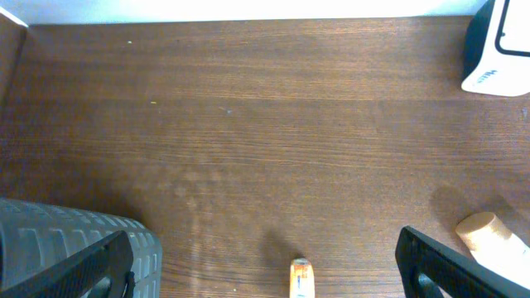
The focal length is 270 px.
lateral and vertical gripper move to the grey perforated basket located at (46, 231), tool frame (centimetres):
left: 14.6 and down: 5.5
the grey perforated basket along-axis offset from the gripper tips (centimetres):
6.5
